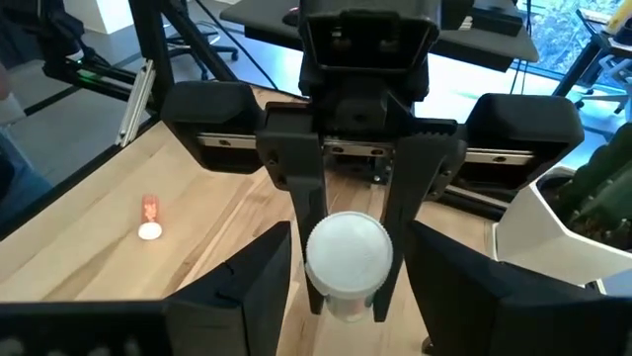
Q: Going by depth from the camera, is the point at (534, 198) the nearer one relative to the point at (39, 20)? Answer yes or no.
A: Yes.
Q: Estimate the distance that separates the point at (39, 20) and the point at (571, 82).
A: roughly 259.0 cm
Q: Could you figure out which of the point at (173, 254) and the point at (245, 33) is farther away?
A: The point at (245, 33) is farther.
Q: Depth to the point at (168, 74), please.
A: Depth: 55.0 cm.
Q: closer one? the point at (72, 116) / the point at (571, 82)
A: Going with the point at (72, 116).
